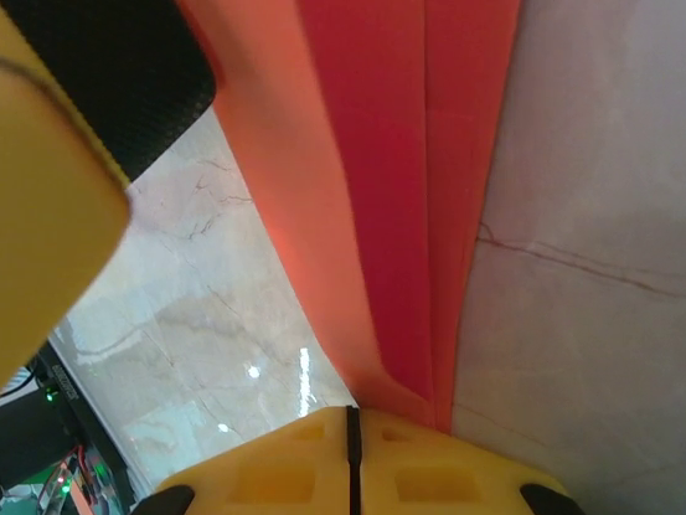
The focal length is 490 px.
Q1. Please compare the point at <516, 475> and the point at <81, 355> and say which is nearer to the camera.
A1. The point at <516, 475>

Q2. depth from camera for the point at <290, 77>
Give it in inches.
A2. Approx. 2.5 inches

Q3. quick q: the point at <532, 36> farther from cam than the point at <289, 377>? True or false?
A3. False

Q4. Tell me how far into the scene the point at <649, 181> sits, measured from the camera. Give it in inches.
A4. Approx. 1.8 inches

Q5. So how far away from us is the point at <520, 343> in this picture, in inches?
A5. Approx. 2.4 inches

